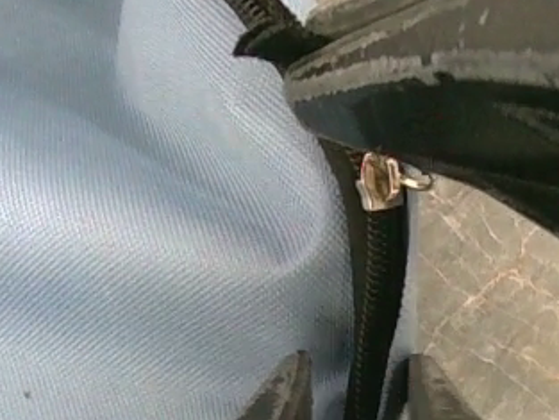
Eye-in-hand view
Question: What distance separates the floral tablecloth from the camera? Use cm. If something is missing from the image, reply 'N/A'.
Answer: N/A

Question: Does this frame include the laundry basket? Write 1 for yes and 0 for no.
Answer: 0

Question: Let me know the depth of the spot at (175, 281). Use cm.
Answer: 17.5cm

